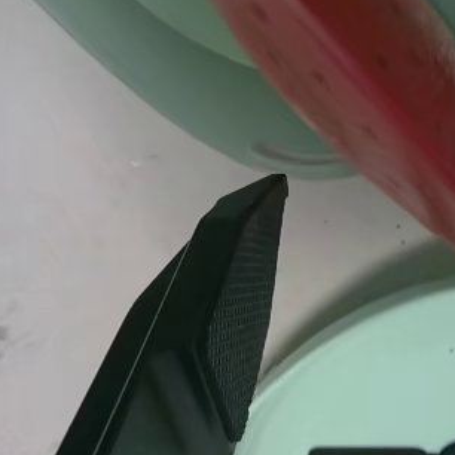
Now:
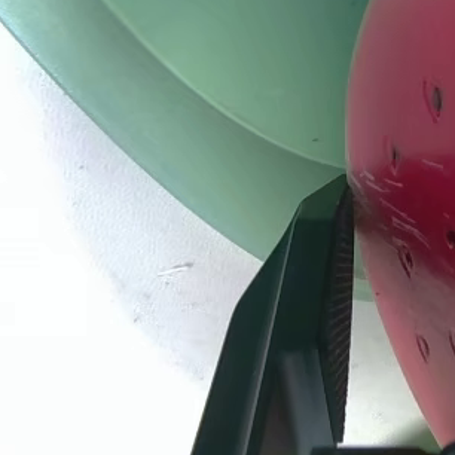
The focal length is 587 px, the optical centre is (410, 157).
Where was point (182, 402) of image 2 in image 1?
hidden
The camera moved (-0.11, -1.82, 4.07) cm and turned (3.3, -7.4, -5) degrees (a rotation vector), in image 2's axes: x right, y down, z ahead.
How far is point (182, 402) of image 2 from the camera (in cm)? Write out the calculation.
In image 1: hidden, so can't triangulate
Depth: about 14.6 cm
